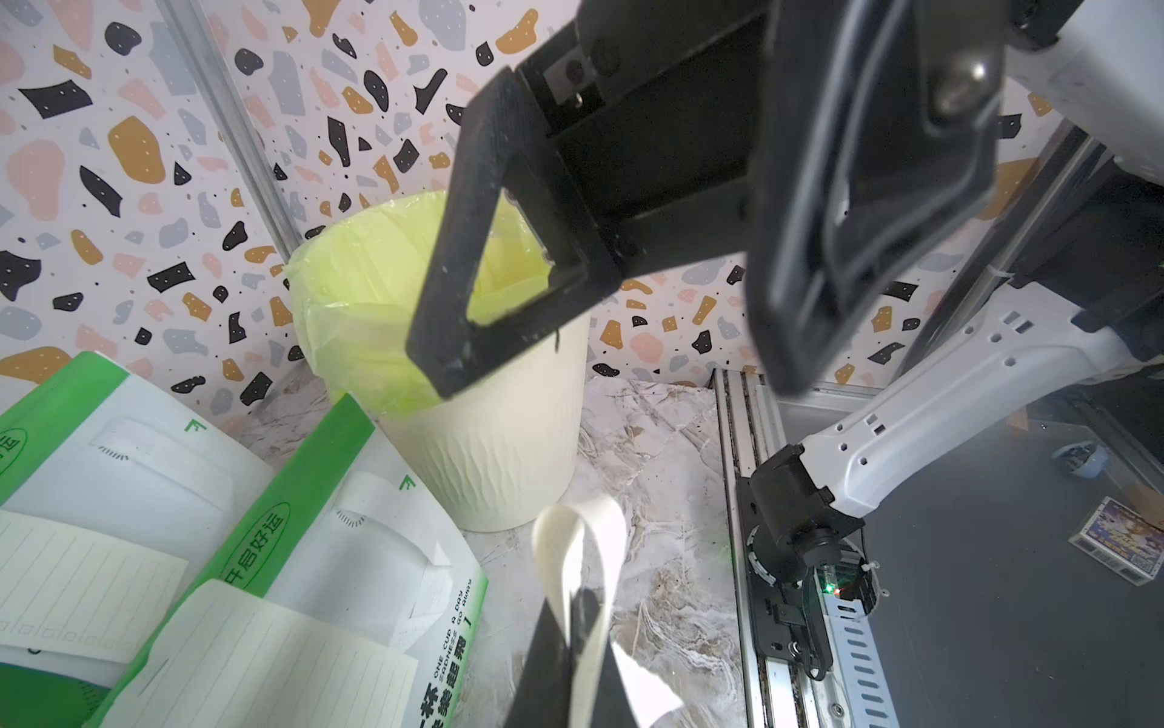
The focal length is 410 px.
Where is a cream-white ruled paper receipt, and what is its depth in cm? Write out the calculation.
Location: (248, 663)
Opposite edges: (149, 653), (404, 653)
Size in the image = 404 - 149 = 255 px
True size ≈ 12.4 cm
Distance = focal length * true size / size in the image = 410 * 12.4 / 255 = 19.9 cm
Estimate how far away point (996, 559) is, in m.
0.476
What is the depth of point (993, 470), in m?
0.564
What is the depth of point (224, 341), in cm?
61.0
